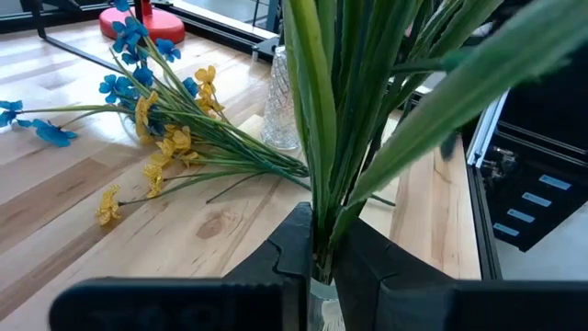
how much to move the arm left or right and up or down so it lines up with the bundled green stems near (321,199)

Left by 0.2 cm, up by 1.5 cm.

